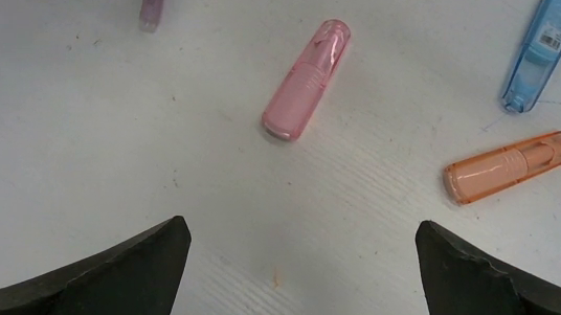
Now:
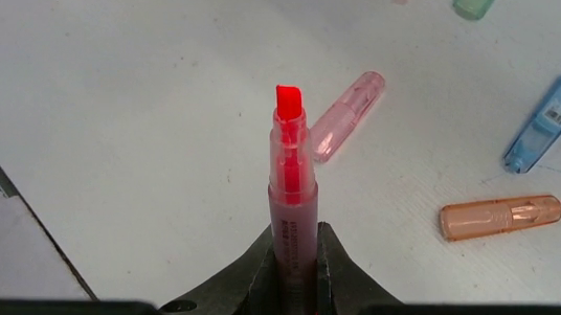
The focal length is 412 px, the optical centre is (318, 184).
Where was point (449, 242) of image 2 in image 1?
[460, 206]
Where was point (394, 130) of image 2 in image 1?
[371, 86]
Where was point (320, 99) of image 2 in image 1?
[275, 63]
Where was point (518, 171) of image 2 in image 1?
[521, 110]
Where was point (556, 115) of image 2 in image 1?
[551, 40]
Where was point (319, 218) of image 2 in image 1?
[303, 208]
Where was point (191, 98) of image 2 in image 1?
[101, 88]
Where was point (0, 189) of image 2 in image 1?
out of view
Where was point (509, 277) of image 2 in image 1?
[531, 232]
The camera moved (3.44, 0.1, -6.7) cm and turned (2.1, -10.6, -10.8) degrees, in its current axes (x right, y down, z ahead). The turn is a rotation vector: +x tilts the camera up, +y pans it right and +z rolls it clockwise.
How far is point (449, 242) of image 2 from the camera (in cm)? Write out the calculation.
Match in image 1: (460, 206)
Lens distortion: small
Corrected for the turn = (460, 206) rotated by (-2.1, 10.6, 10.8) degrees = (544, 260)
Disparity in x = 544 − 449 = 95 px
Pixels from centre = 544 − 318 = 226 px
Depth = (focal length × move right − pixels from centre × move ahead) ÷ disparity = (412 × 3.44 − 226 × (-6.7)) ÷ 95 = (1417.28 − (-1514.2)) ÷ 95 = 2931.48 ÷ 95 = 30.9 cm
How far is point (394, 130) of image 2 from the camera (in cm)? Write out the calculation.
Match in image 1: (371, 86)
Lens distortion: small
Corrected for the turn = (371, 86) rotated by (-2.1, 10.6, 10.8) degrees = (467, 117)
Disparity in x = 467 − 394 = 73 px
Pixels from centre = 467 − 318 = 149 px
Depth = (focal length × move right − pixels from centre × move ahead) ÷ disparity = (412 × 3.44 − 149 × (-6.7)) ÷ 73 = (1417.28 − (-998.3)) ÷ 73 = 2415.58 ÷ 73 = 33.1 cm
